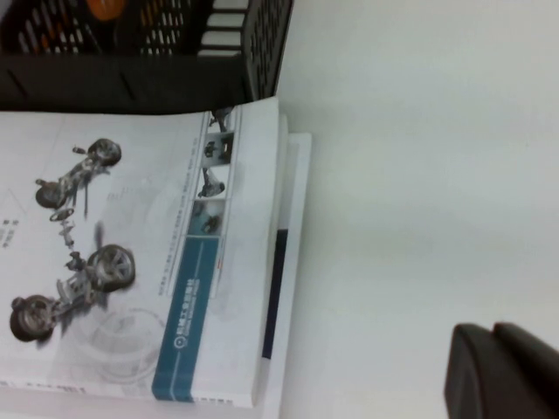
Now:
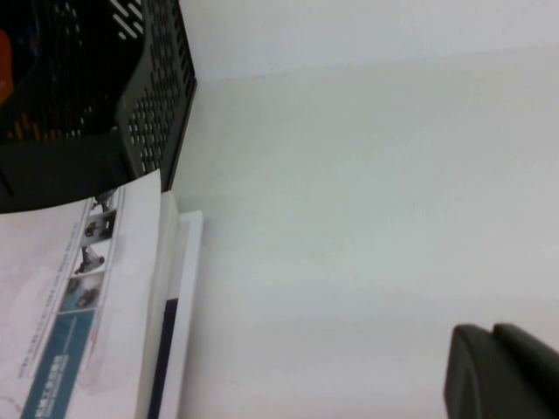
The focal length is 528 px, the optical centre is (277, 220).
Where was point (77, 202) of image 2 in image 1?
[194, 115]
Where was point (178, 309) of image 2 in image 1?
[288, 241]
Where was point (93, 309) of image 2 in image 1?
[217, 237]
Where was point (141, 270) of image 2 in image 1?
[259, 204]
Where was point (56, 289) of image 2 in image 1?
[183, 210]
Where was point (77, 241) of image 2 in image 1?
[197, 160]
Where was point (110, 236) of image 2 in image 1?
[229, 162]
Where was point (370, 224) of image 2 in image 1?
[476, 165]
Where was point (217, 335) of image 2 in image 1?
[318, 263]
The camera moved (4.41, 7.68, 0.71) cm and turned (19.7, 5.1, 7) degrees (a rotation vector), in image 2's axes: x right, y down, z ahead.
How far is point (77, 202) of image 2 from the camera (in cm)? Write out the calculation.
Same point in image 1: (194, 115)
Lens distortion: small
Without the rotation = (194, 115) rotated by (-19.7, -5.1, -7) degrees = (144, 312)
Shift in y = 312 - 202 = 110 px
Pixels from centre = 312 - 220 = 92 px
Depth = (focal length * move down - pixels from centre * move ahead) / shift = (528 * 7.68 - 92 * 0.71) / 110 = (4055.04 - 65.32) / 110 = 3989.72 / 110 = 36.3 cm
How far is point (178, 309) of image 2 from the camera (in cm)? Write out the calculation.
Same point in image 1: (288, 241)
Lens distortion: small
Without the rotation = (288, 241) rotated by (-19.7, -5.1, -7) degrees = (254, 434)
Shift in y = 434 - 309 = 125 px
Pixels from centre = 434 - 220 = 214 px
Depth = (focal length * move down - pixels from centre * move ahead) / shift = (528 * 7.68 - 214 * 0.71) / 125 = (4055.04 - 151.94) / 125 = 3903.1 / 125 = 31.2 cm
